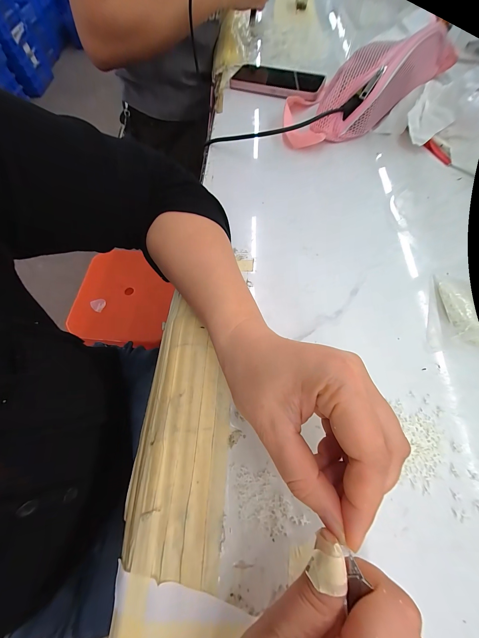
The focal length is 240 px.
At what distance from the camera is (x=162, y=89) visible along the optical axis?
0.56 meters

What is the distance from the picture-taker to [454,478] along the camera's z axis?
0.18 meters

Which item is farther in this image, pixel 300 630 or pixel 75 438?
pixel 75 438

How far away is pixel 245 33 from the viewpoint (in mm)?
513

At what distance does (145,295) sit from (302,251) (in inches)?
15.80

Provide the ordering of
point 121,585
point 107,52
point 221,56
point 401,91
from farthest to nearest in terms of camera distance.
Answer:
1. point 221,56
2. point 107,52
3. point 401,91
4. point 121,585

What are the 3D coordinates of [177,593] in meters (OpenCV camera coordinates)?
(-0.041, 0.180, 0.157)

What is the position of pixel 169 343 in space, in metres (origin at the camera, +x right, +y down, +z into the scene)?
(-0.069, 0.024, 0.236)

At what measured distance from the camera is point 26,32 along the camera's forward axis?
65.19 inches

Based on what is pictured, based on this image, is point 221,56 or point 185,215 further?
point 221,56

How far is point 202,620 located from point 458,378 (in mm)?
268

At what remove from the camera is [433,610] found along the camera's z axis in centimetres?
15.3

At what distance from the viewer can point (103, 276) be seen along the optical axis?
0.60m

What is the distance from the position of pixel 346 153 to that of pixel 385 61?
100 millimetres

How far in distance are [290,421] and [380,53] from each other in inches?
18.17

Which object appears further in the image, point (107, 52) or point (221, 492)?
point (107, 52)

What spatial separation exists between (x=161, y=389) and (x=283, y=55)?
67.7 centimetres

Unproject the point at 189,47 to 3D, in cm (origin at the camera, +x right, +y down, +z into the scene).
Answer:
(-9.9, -54.0, 47.7)

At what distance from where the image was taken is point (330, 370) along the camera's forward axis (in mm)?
120

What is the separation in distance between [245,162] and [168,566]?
0.45 m

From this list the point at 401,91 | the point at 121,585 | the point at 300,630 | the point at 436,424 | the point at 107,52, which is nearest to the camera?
the point at 300,630

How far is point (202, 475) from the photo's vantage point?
7.18 inches

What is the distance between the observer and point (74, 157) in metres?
0.19
